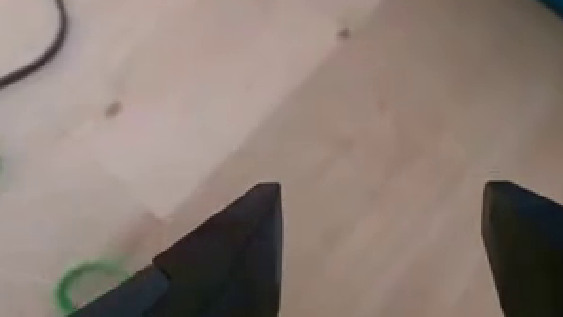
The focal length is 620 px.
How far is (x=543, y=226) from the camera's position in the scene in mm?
84

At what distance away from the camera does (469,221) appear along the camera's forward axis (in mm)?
222

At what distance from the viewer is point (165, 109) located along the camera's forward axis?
20.6 centimetres

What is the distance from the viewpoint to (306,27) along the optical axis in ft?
0.719

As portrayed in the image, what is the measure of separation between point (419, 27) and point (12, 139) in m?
0.146

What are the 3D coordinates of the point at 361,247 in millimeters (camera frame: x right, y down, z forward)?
(28, 30, 213)

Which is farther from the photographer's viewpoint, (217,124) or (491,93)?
(491,93)

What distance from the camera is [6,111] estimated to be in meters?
0.197

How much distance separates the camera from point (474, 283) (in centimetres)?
21.9

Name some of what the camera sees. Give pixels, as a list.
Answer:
- dark band (59,6)

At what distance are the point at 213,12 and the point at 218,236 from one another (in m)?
0.144

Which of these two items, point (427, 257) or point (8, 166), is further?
point (427, 257)

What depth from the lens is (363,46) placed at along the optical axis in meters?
0.222

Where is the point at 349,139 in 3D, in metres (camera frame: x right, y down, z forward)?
(0.024, -0.007, 0.217)

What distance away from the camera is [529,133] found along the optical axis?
0.231m

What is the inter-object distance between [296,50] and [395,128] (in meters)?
0.045
